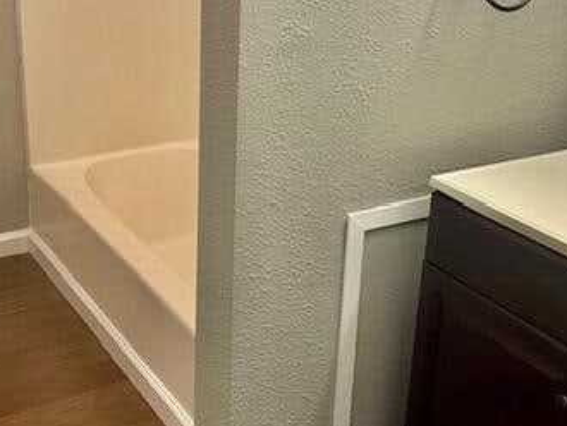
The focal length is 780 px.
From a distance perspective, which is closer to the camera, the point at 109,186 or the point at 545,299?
the point at 545,299

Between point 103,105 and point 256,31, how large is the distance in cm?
172

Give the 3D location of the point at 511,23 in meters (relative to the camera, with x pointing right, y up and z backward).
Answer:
(0.45, 0.38, -1.57)

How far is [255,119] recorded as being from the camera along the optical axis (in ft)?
4.23

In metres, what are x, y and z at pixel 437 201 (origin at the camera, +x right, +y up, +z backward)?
(0.29, 0.02, -1.51)

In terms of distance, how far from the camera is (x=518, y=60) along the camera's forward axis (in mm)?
1626

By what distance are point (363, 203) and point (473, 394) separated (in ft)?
1.33

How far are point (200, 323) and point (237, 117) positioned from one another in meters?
0.45

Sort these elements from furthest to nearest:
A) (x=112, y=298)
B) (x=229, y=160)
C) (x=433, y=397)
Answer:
(x=112, y=298)
(x=433, y=397)
(x=229, y=160)

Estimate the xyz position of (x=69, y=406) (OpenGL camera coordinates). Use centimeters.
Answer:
(-58, -52, -212)

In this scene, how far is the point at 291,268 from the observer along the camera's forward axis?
1.46 metres

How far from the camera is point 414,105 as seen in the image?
4.90 ft

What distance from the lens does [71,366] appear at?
7.46 feet

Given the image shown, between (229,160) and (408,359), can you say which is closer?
(229,160)

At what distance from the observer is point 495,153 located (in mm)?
1683

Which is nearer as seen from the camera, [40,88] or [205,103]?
[205,103]

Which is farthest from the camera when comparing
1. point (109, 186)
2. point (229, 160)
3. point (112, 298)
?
point (109, 186)

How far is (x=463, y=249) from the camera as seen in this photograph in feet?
4.84

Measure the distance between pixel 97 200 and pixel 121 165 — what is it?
33cm

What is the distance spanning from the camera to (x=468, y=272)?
1474 millimetres

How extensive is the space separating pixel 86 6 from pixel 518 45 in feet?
5.26

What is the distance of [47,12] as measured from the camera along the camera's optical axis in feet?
8.51

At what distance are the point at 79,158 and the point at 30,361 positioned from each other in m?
0.83
